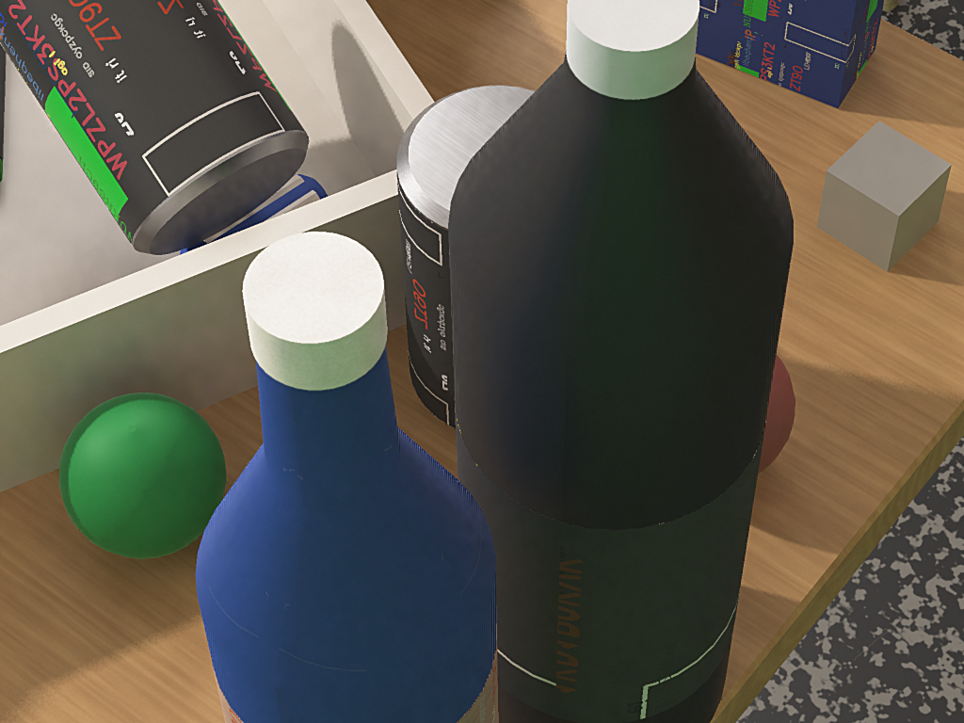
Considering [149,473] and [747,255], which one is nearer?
[747,255]

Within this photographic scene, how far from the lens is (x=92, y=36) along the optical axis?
0.792 metres

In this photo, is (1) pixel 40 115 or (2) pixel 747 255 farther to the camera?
(1) pixel 40 115

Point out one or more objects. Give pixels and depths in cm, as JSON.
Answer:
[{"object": "bottle", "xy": [342, 523], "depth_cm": 53.2}]

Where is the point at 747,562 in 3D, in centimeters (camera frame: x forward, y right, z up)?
(79.6, 9.2, -7.0)

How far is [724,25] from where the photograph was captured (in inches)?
36.03

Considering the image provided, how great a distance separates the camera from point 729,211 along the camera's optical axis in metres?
0.554

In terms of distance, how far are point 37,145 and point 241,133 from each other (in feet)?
0.492

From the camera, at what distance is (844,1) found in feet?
2.859

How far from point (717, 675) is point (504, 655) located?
0.075 m

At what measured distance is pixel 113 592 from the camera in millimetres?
792

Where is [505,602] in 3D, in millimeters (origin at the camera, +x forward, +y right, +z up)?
(679, 7, -71)

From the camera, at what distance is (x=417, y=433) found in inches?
32.63

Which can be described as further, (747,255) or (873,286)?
(873,286)

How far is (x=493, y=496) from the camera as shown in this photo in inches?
25.06

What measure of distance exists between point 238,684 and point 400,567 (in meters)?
0.061

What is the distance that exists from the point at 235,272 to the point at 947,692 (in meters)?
1.064

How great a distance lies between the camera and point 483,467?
632 millimetres
